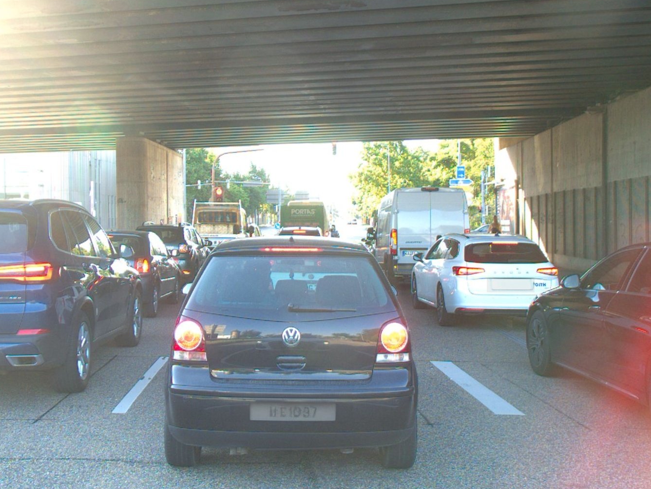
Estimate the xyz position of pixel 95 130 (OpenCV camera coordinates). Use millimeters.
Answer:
(-9209, -4350, 30979)

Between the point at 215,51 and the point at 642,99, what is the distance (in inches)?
419

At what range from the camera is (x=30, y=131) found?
31.4m

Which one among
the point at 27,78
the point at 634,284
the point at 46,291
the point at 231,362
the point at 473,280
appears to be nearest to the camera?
the point at 231,362

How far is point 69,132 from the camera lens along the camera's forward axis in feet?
102

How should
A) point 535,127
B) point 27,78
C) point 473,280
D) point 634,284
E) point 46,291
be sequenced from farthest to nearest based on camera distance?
point 535,127 → point 27,78 → point 473,280 → point 634,284 → point 46,291

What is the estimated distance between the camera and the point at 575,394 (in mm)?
7753

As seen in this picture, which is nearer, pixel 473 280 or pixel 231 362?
pixel 231 362

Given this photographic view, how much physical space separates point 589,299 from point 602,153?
1628 centimetres

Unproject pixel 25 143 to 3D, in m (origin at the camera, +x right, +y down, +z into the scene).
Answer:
(-13.50, -4.32, 34.53)

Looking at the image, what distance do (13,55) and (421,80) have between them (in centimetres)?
998

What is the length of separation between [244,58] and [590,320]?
470 inches

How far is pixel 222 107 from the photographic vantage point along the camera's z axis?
24.6 meters

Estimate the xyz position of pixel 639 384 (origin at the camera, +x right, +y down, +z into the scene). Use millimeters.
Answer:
(2594, 1107, 6726)

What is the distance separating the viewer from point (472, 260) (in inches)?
488

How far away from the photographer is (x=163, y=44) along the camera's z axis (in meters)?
15.7

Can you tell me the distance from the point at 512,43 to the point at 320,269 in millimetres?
13299

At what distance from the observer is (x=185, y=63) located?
17.9 m

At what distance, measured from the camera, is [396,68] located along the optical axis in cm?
1905

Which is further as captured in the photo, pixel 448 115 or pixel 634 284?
pixel 448 115

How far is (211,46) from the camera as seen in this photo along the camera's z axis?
15894mm

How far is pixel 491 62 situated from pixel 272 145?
19687 millimetres

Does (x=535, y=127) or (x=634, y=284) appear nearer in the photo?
(x=634, y=284)
